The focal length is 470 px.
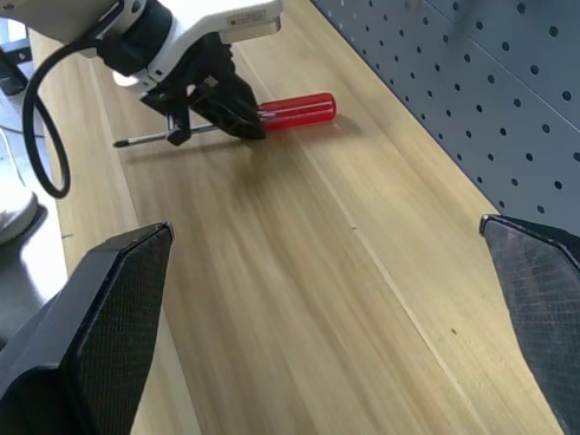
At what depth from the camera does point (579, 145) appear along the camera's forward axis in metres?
0.247

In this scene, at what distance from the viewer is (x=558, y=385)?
80 mm

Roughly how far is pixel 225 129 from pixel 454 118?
0.169 metres

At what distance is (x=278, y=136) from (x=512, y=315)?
29.8cm

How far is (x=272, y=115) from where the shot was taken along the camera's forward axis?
1.228ft

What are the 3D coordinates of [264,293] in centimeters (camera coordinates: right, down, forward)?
(-1.6, 4.8, 29.7)

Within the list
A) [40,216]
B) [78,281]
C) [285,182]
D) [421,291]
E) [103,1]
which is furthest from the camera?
[40,216]

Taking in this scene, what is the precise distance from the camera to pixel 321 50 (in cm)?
43.6

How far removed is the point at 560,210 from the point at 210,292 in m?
0.216

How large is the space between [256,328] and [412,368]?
0.306 ft

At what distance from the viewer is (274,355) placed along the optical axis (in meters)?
0.275

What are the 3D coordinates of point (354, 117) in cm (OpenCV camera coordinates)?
(5.4, -8.3, 38.5)

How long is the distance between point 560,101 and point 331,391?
0.201 m

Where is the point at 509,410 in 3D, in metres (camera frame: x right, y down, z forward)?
(0.120, 0.105, 0.259)

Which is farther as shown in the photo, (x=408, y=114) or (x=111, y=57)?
(x=408, y=114)

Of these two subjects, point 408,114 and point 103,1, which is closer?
point 103,1

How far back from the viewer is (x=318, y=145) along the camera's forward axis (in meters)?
0.368

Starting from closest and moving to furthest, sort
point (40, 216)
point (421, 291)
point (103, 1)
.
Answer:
point (103, 1)
point (421, 291)
point (40, 216)

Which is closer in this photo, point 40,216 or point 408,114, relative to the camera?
point 408,114

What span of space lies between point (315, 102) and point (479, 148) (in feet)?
0.432

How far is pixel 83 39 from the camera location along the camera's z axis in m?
0.251

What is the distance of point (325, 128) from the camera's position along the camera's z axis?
0.379 metres

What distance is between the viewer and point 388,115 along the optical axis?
1.261 ft
